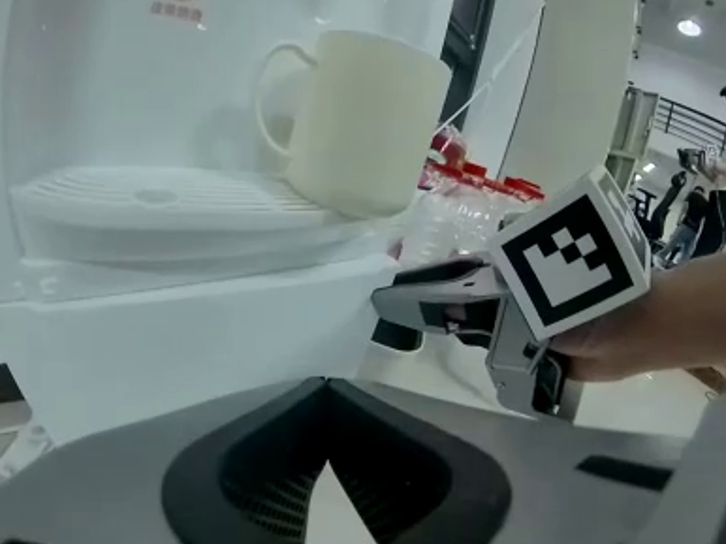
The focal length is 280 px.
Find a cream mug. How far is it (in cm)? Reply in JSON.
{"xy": [371, 102], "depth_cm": 13.0}
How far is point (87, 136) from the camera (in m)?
0.114
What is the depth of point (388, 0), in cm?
17.9
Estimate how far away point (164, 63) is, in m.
0.123
